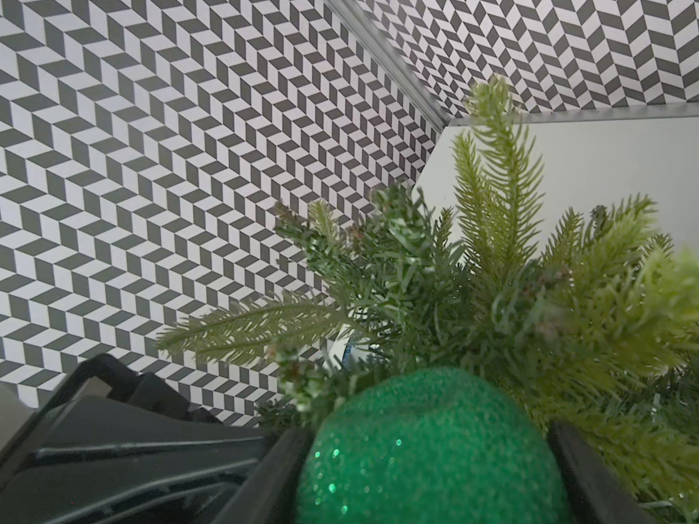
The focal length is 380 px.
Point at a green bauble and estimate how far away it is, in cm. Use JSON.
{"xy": [430, 465], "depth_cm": 6.7}
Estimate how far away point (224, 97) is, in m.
0.603
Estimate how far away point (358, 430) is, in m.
0.073
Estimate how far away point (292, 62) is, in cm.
65.5
